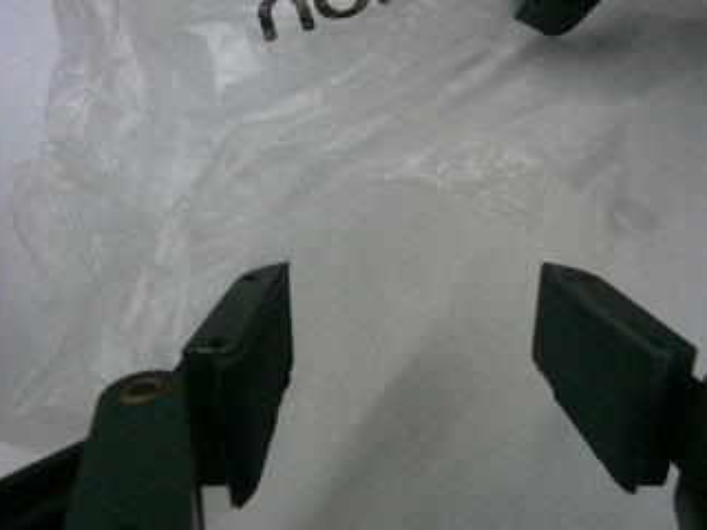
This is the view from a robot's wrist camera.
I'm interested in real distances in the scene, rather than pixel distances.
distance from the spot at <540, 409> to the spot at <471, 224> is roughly 67 millimetres
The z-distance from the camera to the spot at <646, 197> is 161 millimetres.
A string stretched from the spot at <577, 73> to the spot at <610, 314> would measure 158 millimetres.
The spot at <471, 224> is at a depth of 169 millimetres.
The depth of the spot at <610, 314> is 77 millimetres.
